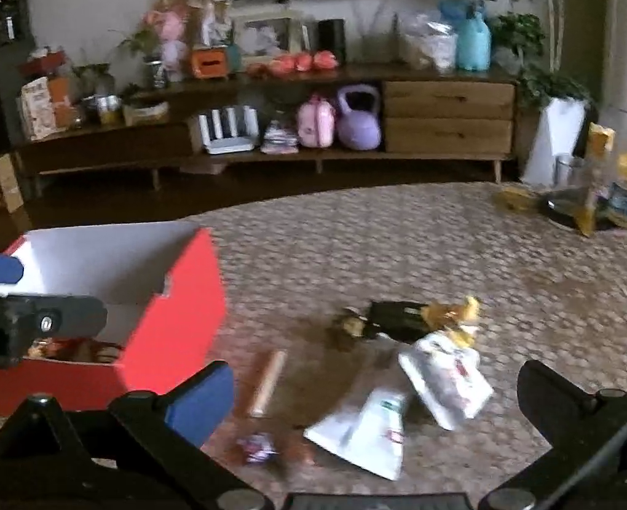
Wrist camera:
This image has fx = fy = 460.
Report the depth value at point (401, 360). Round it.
33 centimeters

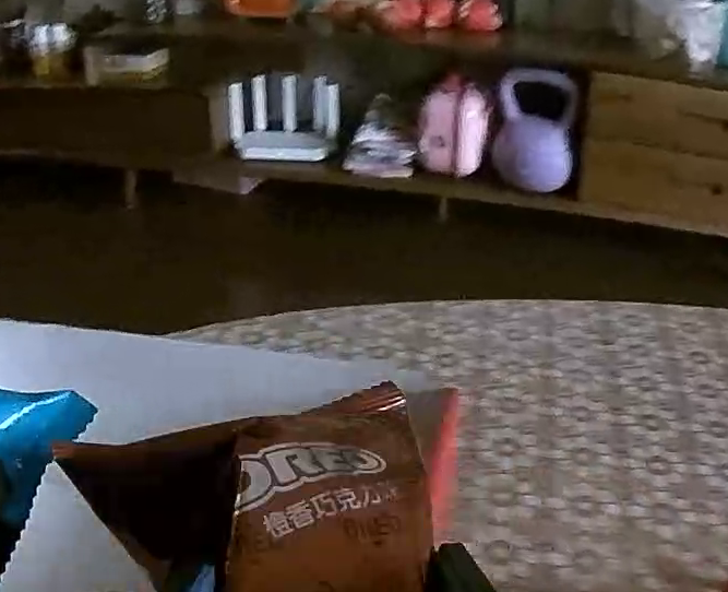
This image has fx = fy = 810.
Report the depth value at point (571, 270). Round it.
178 centimeters

